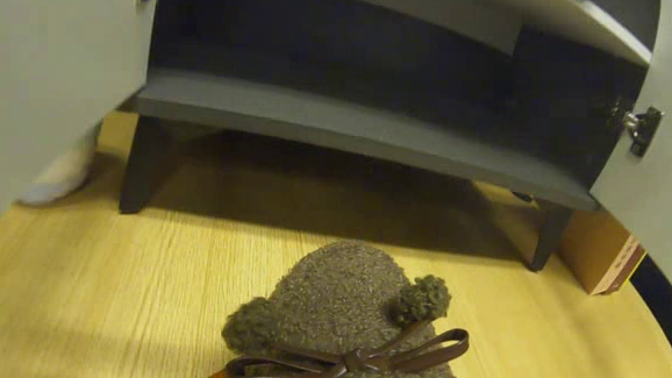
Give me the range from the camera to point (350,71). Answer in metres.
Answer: 0.428 m
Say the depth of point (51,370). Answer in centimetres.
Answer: 14.9 cm
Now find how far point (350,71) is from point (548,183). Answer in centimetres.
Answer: 26.2 cm
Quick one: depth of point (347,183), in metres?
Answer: 0.446 m
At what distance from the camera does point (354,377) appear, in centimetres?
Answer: 10.0 cm
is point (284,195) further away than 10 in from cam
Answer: yes
